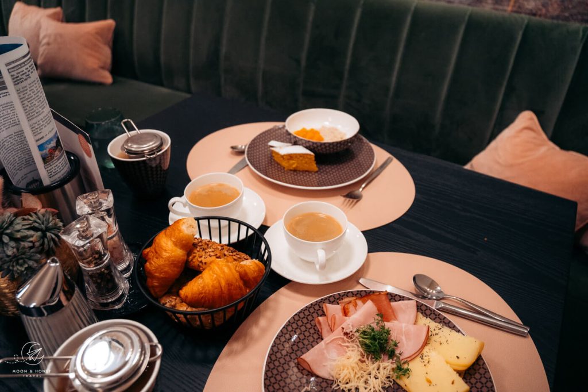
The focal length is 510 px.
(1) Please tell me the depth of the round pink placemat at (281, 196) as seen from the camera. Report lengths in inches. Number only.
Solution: 34.0
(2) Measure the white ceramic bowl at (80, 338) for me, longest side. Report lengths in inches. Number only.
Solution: 4.1
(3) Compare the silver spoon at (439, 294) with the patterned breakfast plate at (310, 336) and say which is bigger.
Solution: patterned breakfast plate
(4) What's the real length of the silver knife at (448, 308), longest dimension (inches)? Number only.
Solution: 8.8
